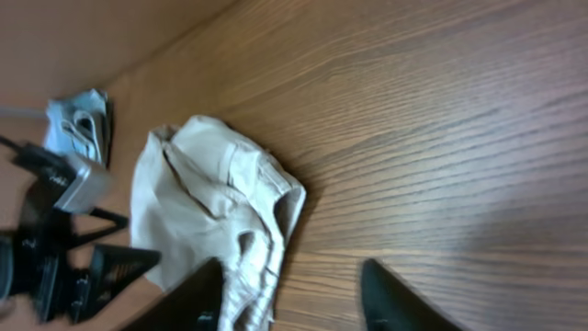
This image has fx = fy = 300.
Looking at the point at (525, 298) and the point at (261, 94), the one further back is the point at (261, 94).
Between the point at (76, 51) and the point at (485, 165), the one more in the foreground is the point at (485, 165).
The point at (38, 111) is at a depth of 81.4 cm.
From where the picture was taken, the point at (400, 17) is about 31.9 cm away.
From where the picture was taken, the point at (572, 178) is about 23.4 cm away.
